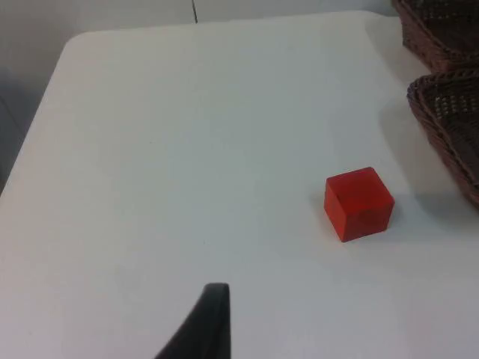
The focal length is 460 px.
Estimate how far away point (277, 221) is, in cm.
48.8
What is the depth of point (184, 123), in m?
0.603
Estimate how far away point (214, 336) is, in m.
0.086
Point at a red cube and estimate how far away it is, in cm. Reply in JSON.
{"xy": [358, 200], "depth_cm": 43.6}
